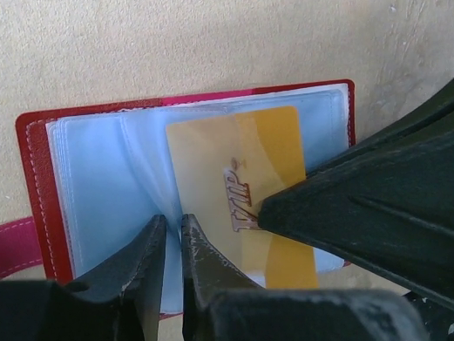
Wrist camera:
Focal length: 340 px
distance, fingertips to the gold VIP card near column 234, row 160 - 4 cm
